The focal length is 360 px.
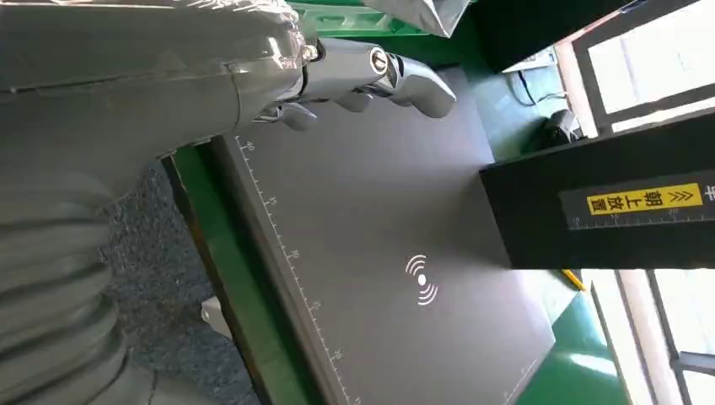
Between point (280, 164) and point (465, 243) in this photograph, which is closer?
point (280, 164)

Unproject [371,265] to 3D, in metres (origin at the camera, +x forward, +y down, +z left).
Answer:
(0.325, 0.055, -0.007)

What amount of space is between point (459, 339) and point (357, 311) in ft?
0.45

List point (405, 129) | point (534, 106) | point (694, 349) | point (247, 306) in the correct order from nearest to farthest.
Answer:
point (247, 306) → point (405, 129) → point (534, 106) → point (694, 349)

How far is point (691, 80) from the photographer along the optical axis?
1856 millimetres

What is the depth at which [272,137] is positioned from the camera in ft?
0.95

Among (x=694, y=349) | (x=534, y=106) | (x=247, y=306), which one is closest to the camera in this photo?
(x=247, y=306)

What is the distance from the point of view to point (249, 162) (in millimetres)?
273

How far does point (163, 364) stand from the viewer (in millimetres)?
812

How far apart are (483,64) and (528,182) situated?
0.23 m

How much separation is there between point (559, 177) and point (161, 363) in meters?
0.88

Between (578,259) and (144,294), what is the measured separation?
0.86m

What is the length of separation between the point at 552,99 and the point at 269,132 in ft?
1.97

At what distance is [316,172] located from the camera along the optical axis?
12.17 inches

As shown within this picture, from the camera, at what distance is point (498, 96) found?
55.7 centimetres

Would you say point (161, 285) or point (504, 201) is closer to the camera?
point (504, 201)

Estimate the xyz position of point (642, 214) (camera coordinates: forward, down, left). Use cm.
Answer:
(33.2, 1.0, -25.9)

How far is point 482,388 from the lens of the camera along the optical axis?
382mm

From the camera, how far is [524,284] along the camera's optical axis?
1.549ft

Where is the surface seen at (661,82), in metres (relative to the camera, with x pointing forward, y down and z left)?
(1.940, -0.664, -1.618)

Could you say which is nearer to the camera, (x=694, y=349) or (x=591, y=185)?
(x=591, y=185)

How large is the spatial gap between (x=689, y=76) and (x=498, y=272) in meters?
2.21

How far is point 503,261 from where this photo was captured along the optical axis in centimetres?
45.1
